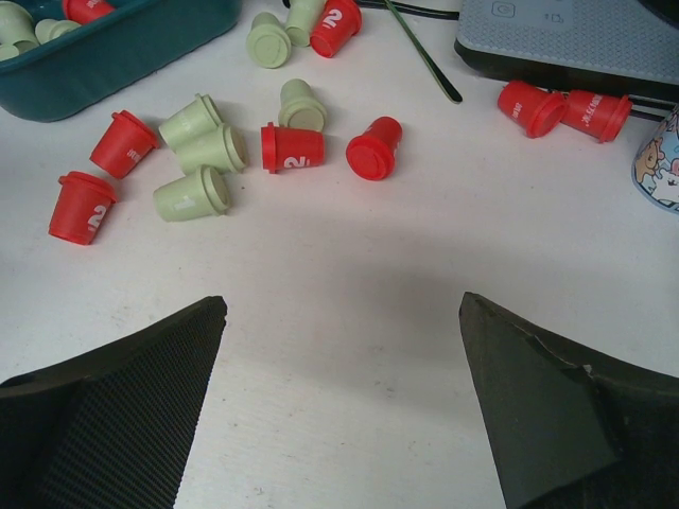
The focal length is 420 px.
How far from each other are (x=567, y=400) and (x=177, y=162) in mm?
306

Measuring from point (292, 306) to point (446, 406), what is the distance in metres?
0.111

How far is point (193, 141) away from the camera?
0.291m

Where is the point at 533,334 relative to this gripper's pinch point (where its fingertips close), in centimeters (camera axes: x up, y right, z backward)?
(-0.1, 5.2, 4.8)

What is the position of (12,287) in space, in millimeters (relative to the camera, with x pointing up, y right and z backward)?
(-20, -217, -270)

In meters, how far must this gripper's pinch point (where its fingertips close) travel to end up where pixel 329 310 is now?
0.119

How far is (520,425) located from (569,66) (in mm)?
291

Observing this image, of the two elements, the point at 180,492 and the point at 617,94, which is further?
the point at 617,94

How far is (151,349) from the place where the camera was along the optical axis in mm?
97

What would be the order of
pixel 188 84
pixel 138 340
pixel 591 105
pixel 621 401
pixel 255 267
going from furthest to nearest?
pixel 188 84 > pixel 591 105 > pixel 255 267 > pixel 138 340 > pixel 621 401

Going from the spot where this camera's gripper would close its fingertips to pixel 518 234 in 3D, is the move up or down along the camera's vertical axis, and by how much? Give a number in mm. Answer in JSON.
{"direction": "up", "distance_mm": 33}

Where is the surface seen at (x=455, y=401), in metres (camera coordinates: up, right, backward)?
(-0.085, 0.066, -0.244)

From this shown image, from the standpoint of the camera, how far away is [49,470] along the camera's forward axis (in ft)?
0.214

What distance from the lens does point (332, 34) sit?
13.54 inches

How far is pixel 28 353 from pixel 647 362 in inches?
14.95

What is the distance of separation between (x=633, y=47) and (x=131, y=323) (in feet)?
1.309

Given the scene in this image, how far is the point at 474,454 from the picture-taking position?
0.763 feet

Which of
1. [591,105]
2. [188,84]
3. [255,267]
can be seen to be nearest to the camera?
[255,267]

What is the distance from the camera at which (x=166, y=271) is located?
0.906ft

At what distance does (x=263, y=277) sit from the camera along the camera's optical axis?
0.275 meters

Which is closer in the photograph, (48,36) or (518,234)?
(518,234)

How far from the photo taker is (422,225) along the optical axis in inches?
11.49

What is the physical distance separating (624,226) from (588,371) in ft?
0.877

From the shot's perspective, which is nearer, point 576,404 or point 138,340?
point 576,404

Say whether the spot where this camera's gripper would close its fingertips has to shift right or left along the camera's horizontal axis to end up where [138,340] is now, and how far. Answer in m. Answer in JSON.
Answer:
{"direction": "left", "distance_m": 0.044}

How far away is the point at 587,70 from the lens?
0.970ft

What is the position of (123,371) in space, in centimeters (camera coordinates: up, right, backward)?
(-2.4, -4.5, -8.6)
